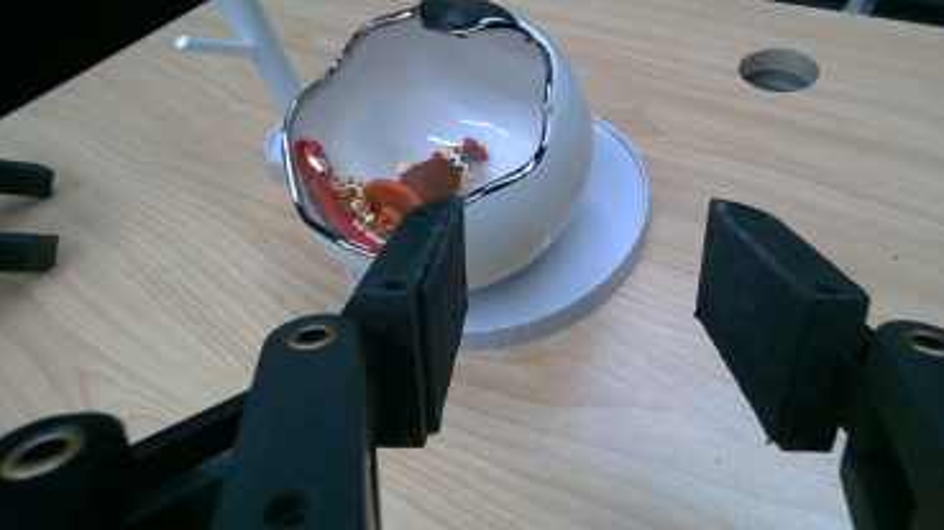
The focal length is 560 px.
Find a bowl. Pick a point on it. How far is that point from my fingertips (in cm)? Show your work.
Where the fingertips would meet: pixel (582, 255), depth ≈ 11.2 cm
Bowl: pixel (443, 113), depth ≈ 29.5 cm
Ahead = object depth - fingertip depth = 29.5 - 11.2 = 18.3 cm
Right of the fingertips ≈ -5.9 cm
Down from the fingertips ≈ -6.4 cm
Distance = √(ahead² + right² + down²) = √(18.3² + (-5.9)² + (-6.4)²) = 20.3 cm
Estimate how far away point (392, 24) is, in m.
0.261
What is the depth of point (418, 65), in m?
0.281
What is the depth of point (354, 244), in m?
0.215
